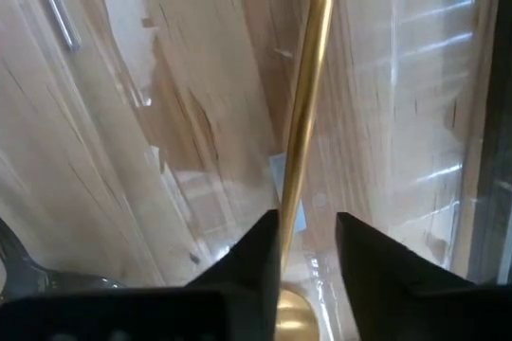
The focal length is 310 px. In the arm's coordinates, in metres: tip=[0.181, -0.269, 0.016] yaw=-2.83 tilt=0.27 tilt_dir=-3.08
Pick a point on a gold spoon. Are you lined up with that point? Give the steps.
Gold spoon: pixel (296, 317)
Spot straight below the gripper: (302, 199)
Gap right in the image ≈ 0.001 m
Gap up in the image ≈ -0.077 m
Image right, in the arm's axes = (cos(yaw), sin(yaw)) = (cos(-2.83), sin(-2.83)) = (-0.952, -0.307)
Image up, in the arm's axes = (-sin(yaw), cos(yaw)) = (0.307, -0.952)
Move = gap right × image right + gap up × image up = 0.001 × (-0.952, -0.307) + (-0.077) × (0.307, -0.952) = (-0.025, 0.073) m
Goal = tip + move = (0.181, -0.269) + (-0.025, 0.073) = (0.156, -0.196) m
Length of the move = √((-0.025)² + 0.073²) = 0.077 m
Lined up (within 0.02 m)? 0.077 ≥ 0.02, so no
